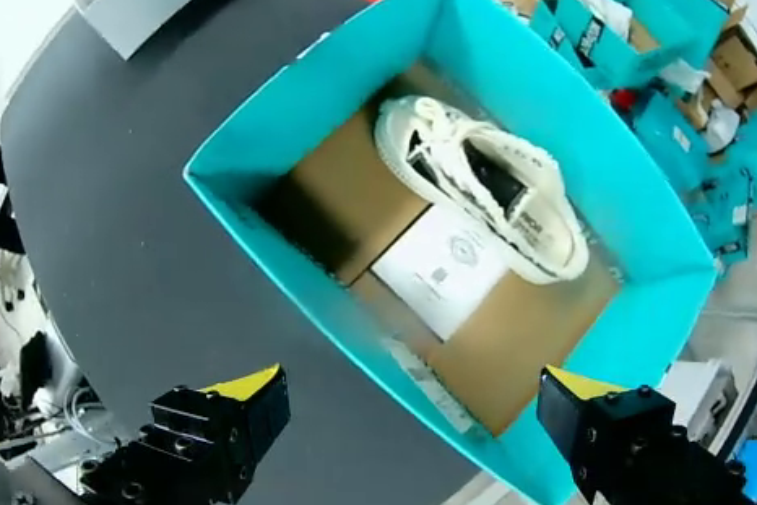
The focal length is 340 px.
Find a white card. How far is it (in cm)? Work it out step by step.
Position in the image: (445, 263)
Endpoints: (406, 233), (478, 304)
Span in pixels = √((478 - 406)² + (304 - 233)²) = 101 px
Physical span ≈ 11.1 cm
Depth = focal length × physical span / span in pixels = 340 × 11.1 / 101 = 37.4 cm
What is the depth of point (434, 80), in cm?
37.7
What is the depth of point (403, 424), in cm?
35.4
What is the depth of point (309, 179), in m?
0.356
